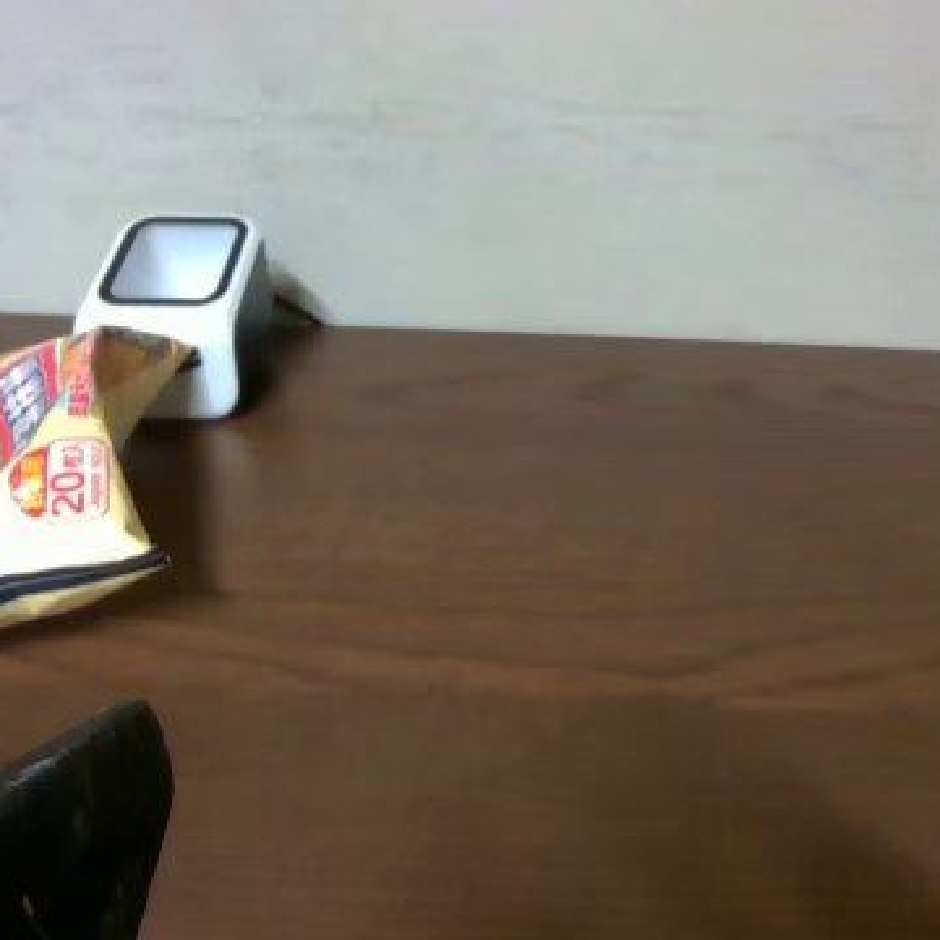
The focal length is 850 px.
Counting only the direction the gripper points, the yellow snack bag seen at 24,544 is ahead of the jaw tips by 19.1 cm.
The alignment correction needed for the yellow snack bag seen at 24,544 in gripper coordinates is 20.5 cm to the left and 8.0 cm down.
